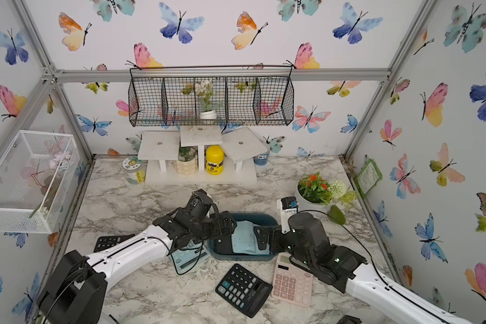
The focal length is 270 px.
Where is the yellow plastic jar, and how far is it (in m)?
(215, 153), 1.077 m
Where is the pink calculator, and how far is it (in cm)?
(291, 283), 85.6 cm
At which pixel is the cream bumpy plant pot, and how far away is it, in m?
(187, 160), 1.124 m
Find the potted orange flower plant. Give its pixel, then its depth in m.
(333, 192), 0.919 m
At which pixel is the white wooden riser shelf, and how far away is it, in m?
(164, 171), 1.154 m
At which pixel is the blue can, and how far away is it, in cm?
(260, 160), 117.9 cm
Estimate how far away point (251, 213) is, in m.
1.05
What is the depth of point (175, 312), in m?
0.82
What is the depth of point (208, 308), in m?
0.83
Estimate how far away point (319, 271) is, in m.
0.57
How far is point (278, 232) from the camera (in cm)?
70.0
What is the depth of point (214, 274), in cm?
89.6
